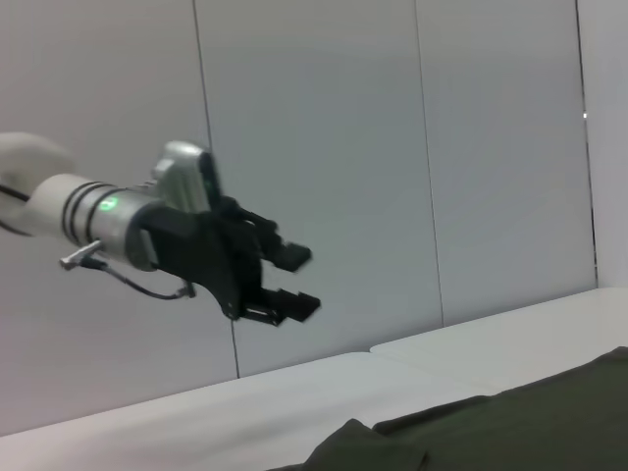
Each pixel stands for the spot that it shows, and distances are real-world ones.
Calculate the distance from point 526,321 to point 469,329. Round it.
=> ~4in
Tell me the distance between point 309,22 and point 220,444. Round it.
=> ~25in
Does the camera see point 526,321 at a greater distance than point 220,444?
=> yes
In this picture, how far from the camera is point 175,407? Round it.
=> ~30in
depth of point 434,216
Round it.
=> ~41in
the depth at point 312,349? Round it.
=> ~36in
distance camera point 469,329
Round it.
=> ~40in
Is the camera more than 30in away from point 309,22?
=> yes
